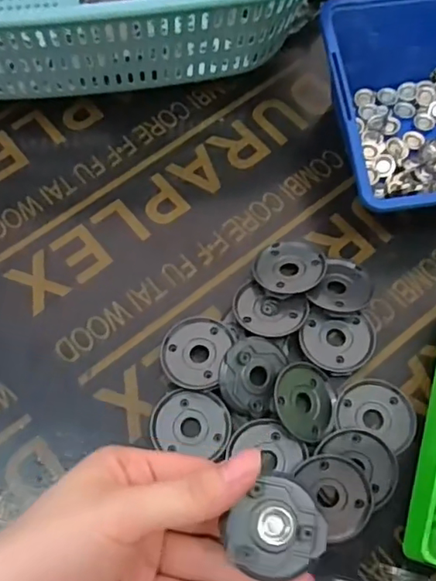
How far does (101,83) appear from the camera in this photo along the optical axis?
369 millimetres

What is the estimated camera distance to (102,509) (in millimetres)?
195

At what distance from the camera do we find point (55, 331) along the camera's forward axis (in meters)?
0.32

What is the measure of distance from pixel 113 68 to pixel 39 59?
0.05 m

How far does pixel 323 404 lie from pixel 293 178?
15.5cm

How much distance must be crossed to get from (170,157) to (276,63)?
11.5 centimetres

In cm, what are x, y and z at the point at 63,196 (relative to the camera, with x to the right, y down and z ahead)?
(-10.2, -6.2, 36.2)

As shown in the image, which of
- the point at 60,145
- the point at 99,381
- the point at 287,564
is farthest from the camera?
the point at 60,145

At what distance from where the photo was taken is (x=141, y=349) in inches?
12.51

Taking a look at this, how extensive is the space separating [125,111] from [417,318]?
24.0 cm

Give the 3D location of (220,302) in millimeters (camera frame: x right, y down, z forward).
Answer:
(1, 7, 333)

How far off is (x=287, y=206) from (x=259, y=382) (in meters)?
0.12

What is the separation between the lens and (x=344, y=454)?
284 mm

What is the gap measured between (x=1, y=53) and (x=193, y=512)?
0.936ft

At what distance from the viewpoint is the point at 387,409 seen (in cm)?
30.1

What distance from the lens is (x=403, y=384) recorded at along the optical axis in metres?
0.31

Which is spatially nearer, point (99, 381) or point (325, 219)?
point (99, 381)

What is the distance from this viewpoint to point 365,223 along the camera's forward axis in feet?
1.18

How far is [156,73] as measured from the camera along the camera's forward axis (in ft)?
1.21

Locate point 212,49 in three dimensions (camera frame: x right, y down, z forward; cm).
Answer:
(-0.4, -15.2, 35.7)

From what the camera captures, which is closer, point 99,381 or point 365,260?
point 99,381

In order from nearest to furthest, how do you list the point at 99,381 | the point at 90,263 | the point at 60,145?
the point at 99,381 → the point at 90,263 → the point at 60,145
